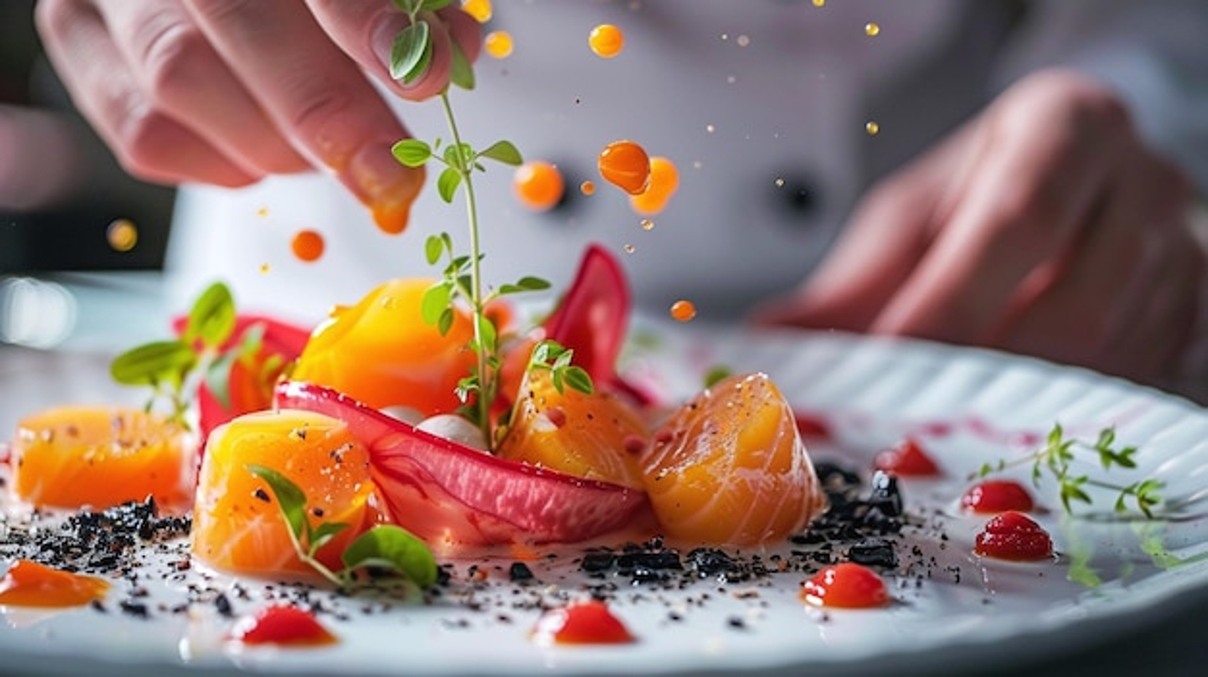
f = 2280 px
Is it the micro green seen at (444,251) or the green herb sprig seen at (1079,481) that's larger? Use a full sentence. Regardless of how they appear in the image, the bigger of the micro green seen at (444,251) and the green herb sprig seen at (1079,481) is the micro green.
Could you tell me whether the micro green seen at (444,251) would fit into a gap 6 cm wide? Answer yes or no. yes
Of the red sauce dot seen at (282,627) and the green herb sprig seen at (1079,481), which one is farther from the camera? Use a full sentence. Of the green herb sprig seen at (1079,481) and the red sauce dot seen at (282,627), the more remote from the camera is the green herb sprig.
What would a ruler say the red sauce dot seen at (282,627) is, lengthwise? (in centimeters) Use a full sentence. The length of the red sauce dot seen at (282,627) is about 1.7 cm.
Using depth, how far is the red sauce dot seen at (282,627) from the green herb sprig seen at (1079,481)? (in centimeters) Use a full sentence. distance from the red sauce dot seen at (282,627) to the green herb sprig seen at (1079,481) is roughly 18.1 cm
